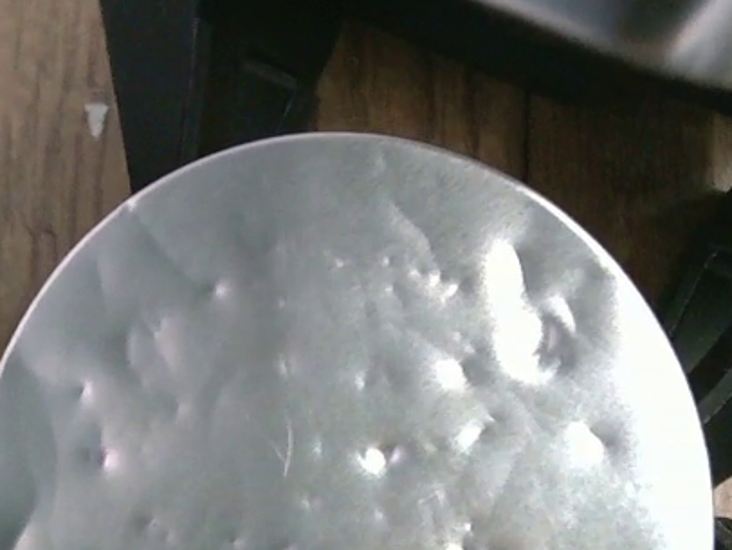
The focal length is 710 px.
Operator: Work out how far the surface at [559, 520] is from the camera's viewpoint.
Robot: about 7.3 cm
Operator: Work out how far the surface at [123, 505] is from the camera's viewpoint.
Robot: about 7.6 cm
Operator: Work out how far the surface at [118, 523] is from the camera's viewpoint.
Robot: about 7.6 cm
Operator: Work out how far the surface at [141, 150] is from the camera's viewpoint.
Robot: about 10.3 cm
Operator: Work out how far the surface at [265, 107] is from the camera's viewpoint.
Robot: about 12.6 cm
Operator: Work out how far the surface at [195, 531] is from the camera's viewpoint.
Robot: about 7.6 cm
